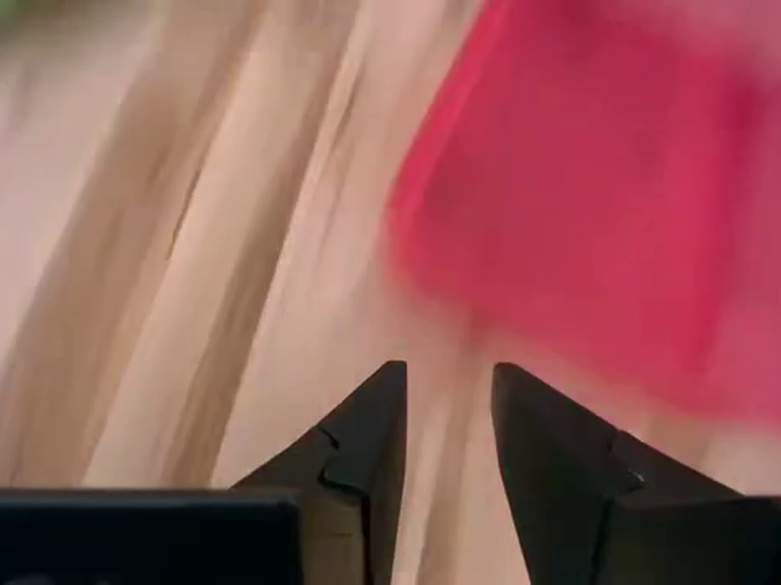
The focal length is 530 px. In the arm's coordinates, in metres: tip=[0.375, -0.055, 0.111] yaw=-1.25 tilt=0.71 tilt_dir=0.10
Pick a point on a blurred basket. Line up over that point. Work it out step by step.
Blurred basket: pixel (651, 212)
Where the gripper would land: (391, 432)
Error right in the picture ≈ 0.128 m
Error up in the picture ≈ 0.106 m
Picture right, in the arm's axes = (cos(yaw), sin(yaw)) = (cos(-1.25), sin(-1.25)) = (0.315, -0.949)
Picture up, in the arm's axes = (-sin(yaw), cos(yaw)) = (0.949, 0.315)
Move = error right × picture right + error up × picture up = 0.128 × (0.315, -0.949) + 0.106 × (0.949, 0.315) = (0.141, -0.088) m
Target = tip + move = (0.375, -0.055) + (0.141, -0.088) = (0.516, -0.143) m
Distance to move = √(0.141² + (-0.088)²) = 0.166 m
Lined up before the move (within 0.02 m)? 0.166 ≥ 0.02, so no
